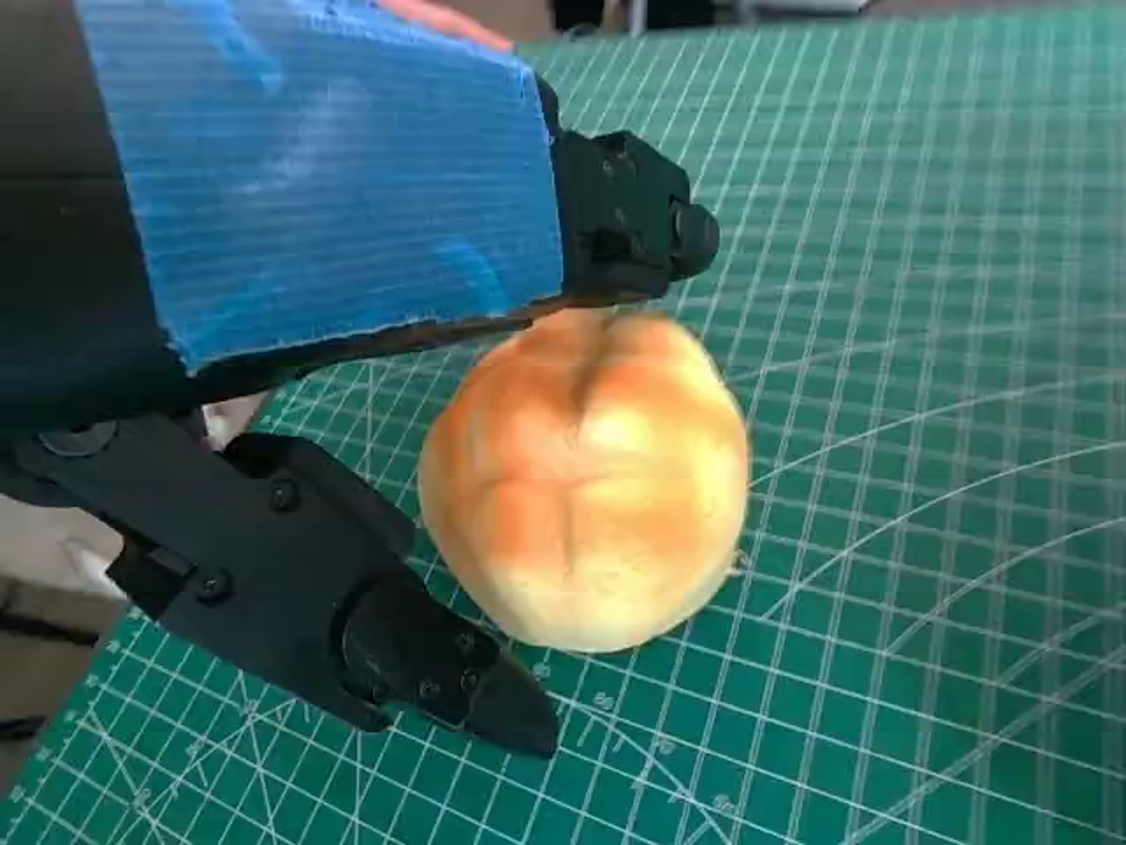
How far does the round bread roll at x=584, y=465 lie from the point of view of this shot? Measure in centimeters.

13.0 cm

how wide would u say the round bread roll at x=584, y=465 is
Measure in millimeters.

67 mm

